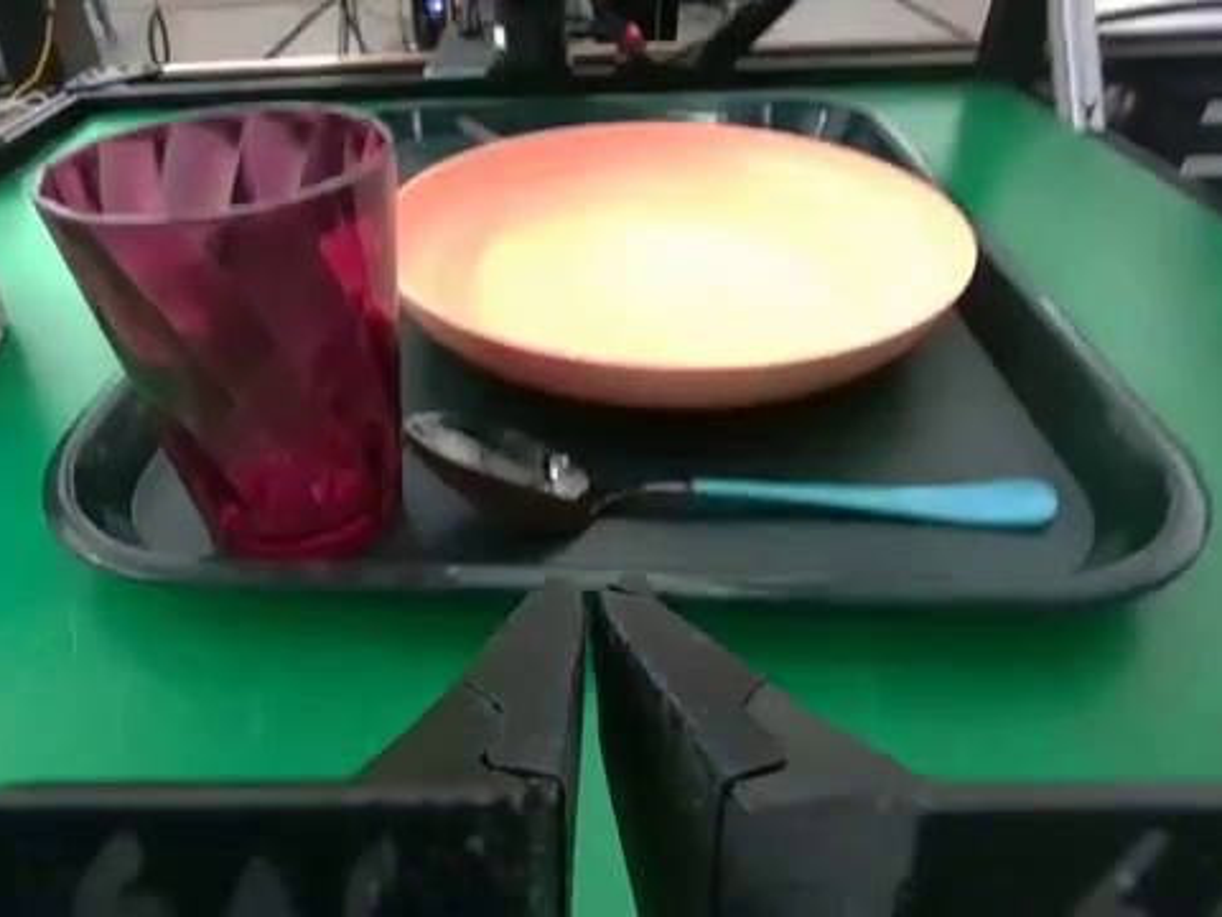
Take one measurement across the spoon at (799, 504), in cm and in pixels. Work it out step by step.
Real size ≈ 19.7 cm
Opposite edges: (424, 463), (1019, 529)
Size in the image = sqrt((1019 - 424)^2 + (529 - 463)^2) = 599 px
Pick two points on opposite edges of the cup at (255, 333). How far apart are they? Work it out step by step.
Real size ≈ 7.5 cm
Opposite edges: (108, 336), (393, 331)
Size in the image = sqrt((393 - 108)^2 + (336 - 331)^2) = 285 px
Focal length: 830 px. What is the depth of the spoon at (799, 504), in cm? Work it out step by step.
Distance from the camera = focal length * real size / size in the image = 830 * 19.7 / 599 = 27.3 cm
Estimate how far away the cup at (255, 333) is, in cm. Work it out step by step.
Distance from the camera = focal length * real size / size in the image = 830 * 7.5 / 285 = 21.8 cm
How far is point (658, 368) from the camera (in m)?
0.285
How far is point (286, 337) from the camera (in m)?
0.213
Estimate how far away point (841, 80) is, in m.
0.696
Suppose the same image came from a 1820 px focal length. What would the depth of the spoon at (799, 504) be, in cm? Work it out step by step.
Distance from the camera = focal length * real size / size in the image = 1820 * 19.7 / 599 = 59.9 cm
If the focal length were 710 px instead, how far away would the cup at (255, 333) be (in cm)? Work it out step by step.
Distance from the camera = focal length * real size / size in the image = 710 * 7.5 / 285 = 18.7 cm
